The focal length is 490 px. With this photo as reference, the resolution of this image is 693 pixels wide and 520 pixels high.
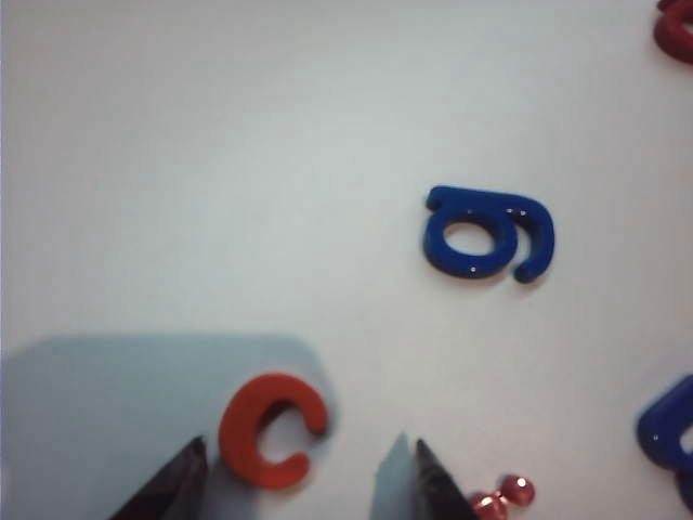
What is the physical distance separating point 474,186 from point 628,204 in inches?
1.61

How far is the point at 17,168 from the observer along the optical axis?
0.130 m

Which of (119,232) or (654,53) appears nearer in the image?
(119,232)

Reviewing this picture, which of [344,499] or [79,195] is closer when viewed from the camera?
[344,499]

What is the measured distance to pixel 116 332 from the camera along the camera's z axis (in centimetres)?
11.7

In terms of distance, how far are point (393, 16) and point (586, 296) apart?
0.098m

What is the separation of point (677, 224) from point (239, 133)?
11.9 cm

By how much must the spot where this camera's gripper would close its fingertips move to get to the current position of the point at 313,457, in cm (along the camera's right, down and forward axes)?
(0.0, 0.6, 1.5)

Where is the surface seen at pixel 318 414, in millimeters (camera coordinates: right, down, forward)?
(-8, 34, 110)

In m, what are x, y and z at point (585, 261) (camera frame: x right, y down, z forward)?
(0.058, 0.000, 0.126)

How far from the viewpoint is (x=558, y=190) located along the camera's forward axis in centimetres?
13.2

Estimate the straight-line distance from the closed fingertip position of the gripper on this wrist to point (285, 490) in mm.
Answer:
18

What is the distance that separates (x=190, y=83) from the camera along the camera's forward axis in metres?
0.140

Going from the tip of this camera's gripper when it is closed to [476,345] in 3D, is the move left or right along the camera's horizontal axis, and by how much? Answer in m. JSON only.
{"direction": "right", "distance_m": 0.038}

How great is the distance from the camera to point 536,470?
110 mm

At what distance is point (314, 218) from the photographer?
0.419 feet

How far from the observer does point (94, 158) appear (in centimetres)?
13.1

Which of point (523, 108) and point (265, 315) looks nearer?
point (265, 315)

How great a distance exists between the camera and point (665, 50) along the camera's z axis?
0.482ft

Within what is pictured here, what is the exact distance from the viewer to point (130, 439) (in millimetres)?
110

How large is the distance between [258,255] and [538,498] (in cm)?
8.5

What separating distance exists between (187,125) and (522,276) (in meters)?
0.098

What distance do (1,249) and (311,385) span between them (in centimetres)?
8.5

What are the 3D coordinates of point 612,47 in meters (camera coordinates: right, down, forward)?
(0.077, -0.064, 0.148)
